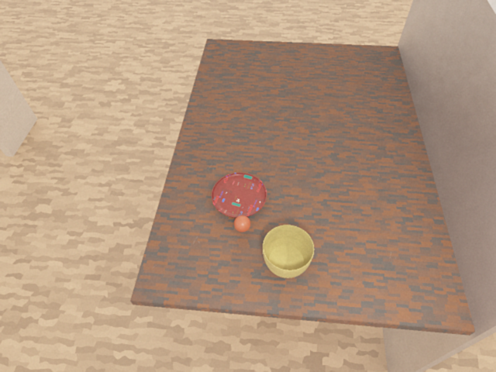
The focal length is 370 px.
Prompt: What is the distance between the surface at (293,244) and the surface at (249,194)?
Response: 19.8 centimeters

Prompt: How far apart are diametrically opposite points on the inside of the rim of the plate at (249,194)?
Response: 15.0 centimeters

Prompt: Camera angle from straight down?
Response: 37°

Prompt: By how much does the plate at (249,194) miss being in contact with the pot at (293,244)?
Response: 10.3 centimeters

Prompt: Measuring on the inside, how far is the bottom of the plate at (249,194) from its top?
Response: 0.9 centimeters

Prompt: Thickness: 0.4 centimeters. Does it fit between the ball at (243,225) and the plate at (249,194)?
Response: yes

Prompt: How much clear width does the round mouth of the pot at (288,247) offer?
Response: 11.6 centimeters

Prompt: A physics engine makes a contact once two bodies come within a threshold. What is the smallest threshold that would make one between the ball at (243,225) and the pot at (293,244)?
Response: 7.0 centimeters

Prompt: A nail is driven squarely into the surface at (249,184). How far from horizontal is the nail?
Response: 88°

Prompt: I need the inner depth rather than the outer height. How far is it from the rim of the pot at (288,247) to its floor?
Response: 7.3 centimeters

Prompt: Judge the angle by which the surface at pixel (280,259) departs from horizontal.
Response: 0°

